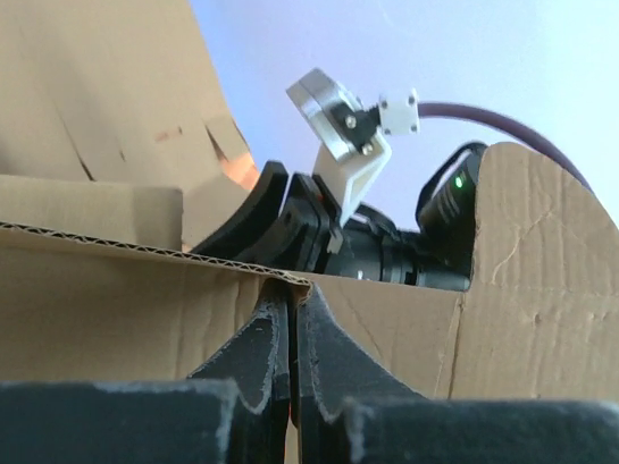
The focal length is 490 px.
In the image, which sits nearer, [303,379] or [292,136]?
[303,379]

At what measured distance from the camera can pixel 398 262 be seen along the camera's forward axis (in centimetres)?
29.6

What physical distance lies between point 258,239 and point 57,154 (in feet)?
0.546

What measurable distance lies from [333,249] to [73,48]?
28.7 cm

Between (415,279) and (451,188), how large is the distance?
0.196 feet

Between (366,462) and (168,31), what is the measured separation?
1.957ft

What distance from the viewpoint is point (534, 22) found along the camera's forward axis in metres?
0.625

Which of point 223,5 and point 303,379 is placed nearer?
point 303,379

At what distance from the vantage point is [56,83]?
36.0 centimetres

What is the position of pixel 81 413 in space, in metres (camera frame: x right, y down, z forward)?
(-0.015, 0.012, 0.032)

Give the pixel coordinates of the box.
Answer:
(35, 294)

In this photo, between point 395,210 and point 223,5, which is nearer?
point 223,5

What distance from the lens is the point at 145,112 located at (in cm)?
46.5

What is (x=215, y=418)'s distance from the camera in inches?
1.28

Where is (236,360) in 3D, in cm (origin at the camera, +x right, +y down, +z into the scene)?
(-1.3, 2.2, 8.6)

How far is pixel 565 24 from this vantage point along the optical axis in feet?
2.037

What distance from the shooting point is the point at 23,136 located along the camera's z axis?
1.045 ft

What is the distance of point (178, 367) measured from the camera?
0.136 meters
